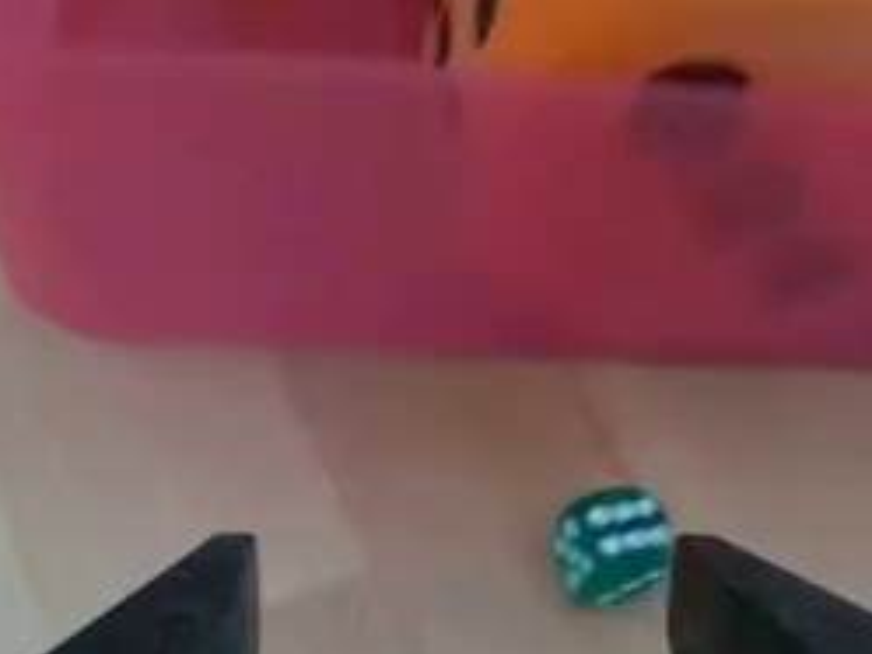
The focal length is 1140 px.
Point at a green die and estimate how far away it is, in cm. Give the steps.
Pixel: (614, 547)
Edges: (612, 484), (612, 606)
Size in the image = 606 − 484 = 122 px
True size ≈ 1.8 cm
Distance = focal length × true size / size in the image = 1140 × 1.8 / 122 = 16.8 cm
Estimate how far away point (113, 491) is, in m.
0.17
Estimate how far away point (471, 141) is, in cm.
13.8
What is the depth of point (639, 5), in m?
0.14
